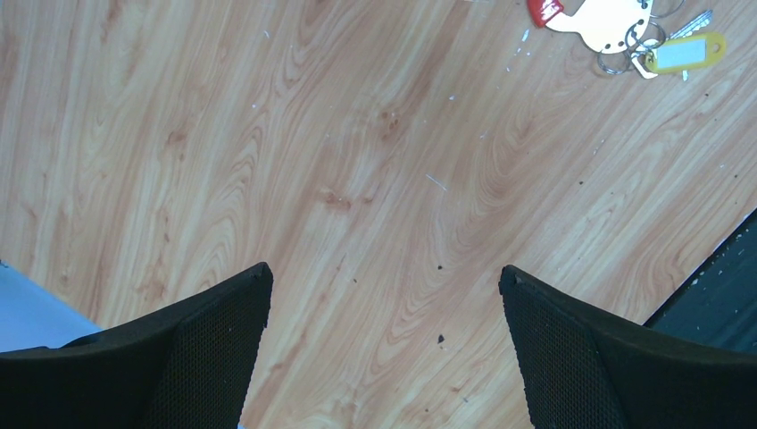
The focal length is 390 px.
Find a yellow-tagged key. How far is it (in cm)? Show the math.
Pixel: (689, 53)
Edges: (682, 39), (688, 69)
Size in pixels = √((688 - 682)² + (69 - 39)²) = 31 px
Real size ≈ 2.1 cm
Distance from the camera = focal length × real size / size in pixels = 390 × 2.1 / 31 = 26.4 cm
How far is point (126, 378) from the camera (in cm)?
6.6
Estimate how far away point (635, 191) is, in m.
0.298
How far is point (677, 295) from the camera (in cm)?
31.1
